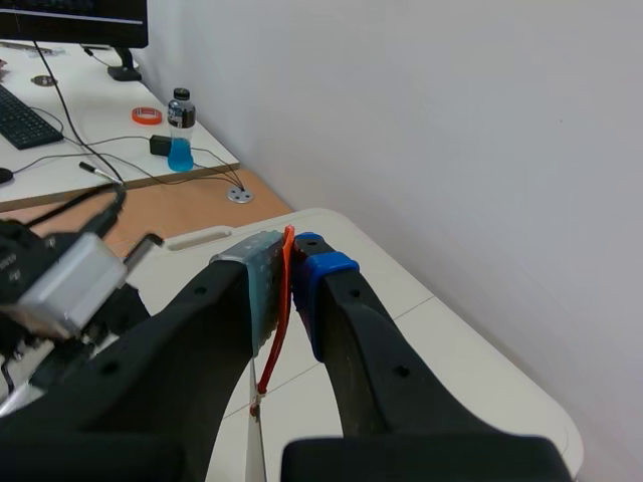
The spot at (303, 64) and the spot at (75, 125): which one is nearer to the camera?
The spot at (303, 64).
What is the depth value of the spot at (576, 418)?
64.4 cm.
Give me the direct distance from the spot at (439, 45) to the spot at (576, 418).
65.9 cm.
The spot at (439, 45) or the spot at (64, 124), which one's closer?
The spot at (439, 45).
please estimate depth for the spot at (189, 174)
109.9 cm.
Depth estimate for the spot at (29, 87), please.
123.8 cm.
